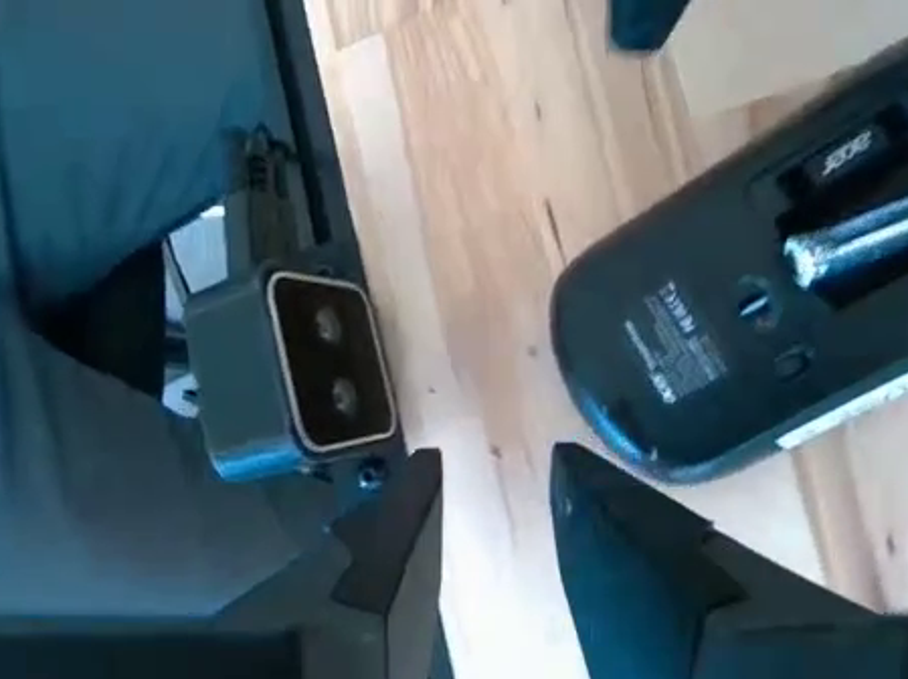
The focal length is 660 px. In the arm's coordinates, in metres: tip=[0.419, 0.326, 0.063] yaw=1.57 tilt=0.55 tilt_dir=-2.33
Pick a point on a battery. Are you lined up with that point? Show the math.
Battery: at (832, 253)
Where the gripper would land: (585, 441)
Error right in the picture ≈ 0.050 m
Error up in the picture ≈ 0.038 m
Picture right, in the arm's axes = (cos(yaw), sin(yaw)) = (cos(1.57), sin(1.57)) = (0.001, 1.000)
Picture up, in the arm's axes = (-sin(yaw), cos(yaw)) = (-1.000, 0.001)
Move = error right × picture right + error up × picture up = 0.050 × (0.001, 1.000) + 0.038 × (-1.000, 0.001) = (-0.038, 0.050) m
Target = tip + move = (0.419, 0.326) + (-0.038, 0.050) = (0.381, 0.376) m
Distance to move = √((-0.038)² + 0.050²) = 0.063 m
Lined up (within 0.02 m)? 0.063 ≥ 0.02, so no
